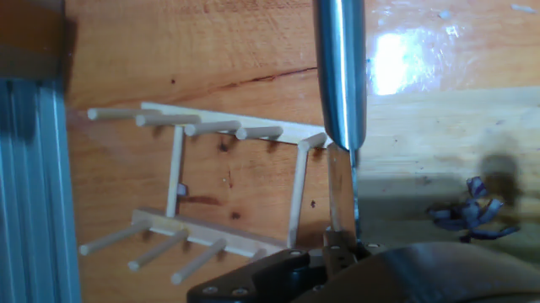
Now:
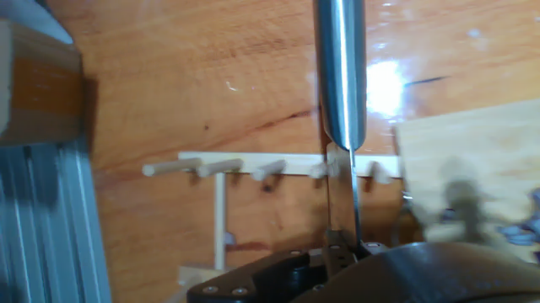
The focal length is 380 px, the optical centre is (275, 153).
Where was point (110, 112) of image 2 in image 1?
[87, 55]
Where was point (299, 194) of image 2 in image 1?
[252, 157]
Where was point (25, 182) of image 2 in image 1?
[7, 114]
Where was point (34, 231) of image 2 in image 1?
[12, 161]
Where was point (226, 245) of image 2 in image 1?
[178, 195]
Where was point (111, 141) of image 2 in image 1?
[85, 84]
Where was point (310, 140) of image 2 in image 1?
[268, 105]
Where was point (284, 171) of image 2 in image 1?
[240, 132]
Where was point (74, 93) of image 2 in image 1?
[53, 33]
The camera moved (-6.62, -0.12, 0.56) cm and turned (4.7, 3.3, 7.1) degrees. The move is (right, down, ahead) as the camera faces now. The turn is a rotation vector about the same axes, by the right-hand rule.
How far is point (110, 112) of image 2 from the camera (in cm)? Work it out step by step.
Match in image 1: (87, 55)
Lens distortion: small
Corrected for the turn = (87, 55) rotated by (-4.7, -3.3, -7.1) degrees = (53, 111)
Parallax in x = 53 - 110 = -57 px
Pixels from centre = 53 - 275 = -222 px
Depth = (focal length · move right - pixels from centre · move ahead) / parallax = (380 · (-6.62) - (-222) · 0.56) / (-57) = (-2515.6 - (-124.32)) / (-57) = -2391.28 / (-57) = 42.0 cm
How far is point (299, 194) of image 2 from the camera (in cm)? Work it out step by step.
Match in image 1: (252, 157)
Lens distortion: small
Corrected for the turn = (252, 157) rotated by (-4.7, -3.3, -7.1) degrees = (232, 193)
Parallax in x = 232 - 299 = -67 px
Pixels from centre = 232 - 275 = -43 px
Depth = (focal length · move right - pixels from centre · move ahead) / parallax = (380 · (-6.62) - (-43) · 0.56) / (-67) = (-2515.6 - (-24.08)) / (-67) = -2491.52 / (-67) = 37.2 cm
